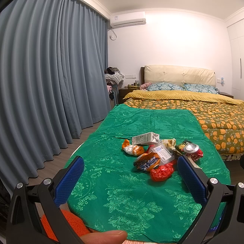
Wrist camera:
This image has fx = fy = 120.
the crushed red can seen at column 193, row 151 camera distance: 0.36 m
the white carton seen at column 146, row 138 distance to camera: 0.43 m
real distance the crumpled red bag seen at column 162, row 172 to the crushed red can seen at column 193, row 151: 0.16 m
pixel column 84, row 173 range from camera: 0.39 m
